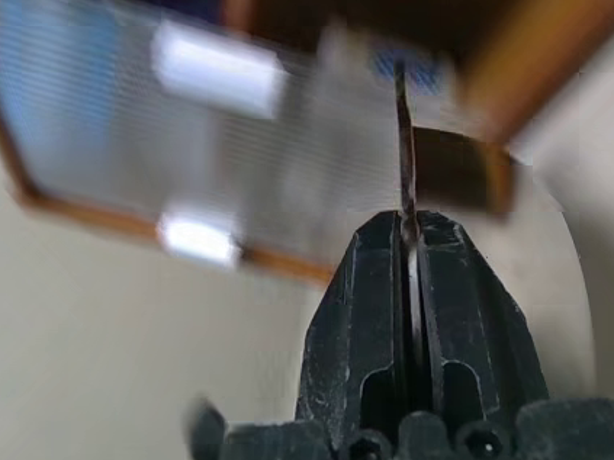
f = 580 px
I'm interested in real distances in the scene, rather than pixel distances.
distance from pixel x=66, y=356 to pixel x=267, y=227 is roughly 54.3 centimetres
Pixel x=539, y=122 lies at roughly 22.7 centimetres from the camera.
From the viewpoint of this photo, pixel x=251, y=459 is 6.3 centimetres away.
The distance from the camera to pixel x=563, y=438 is 6.1 centimetres.
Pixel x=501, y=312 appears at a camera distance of 7.8 centimetres.
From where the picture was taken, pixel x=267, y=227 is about 43.7 centimetres away.
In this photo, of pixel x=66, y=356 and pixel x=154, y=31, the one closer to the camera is pixel x=154, y=31.
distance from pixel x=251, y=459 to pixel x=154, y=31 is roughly 25.5 centimetres
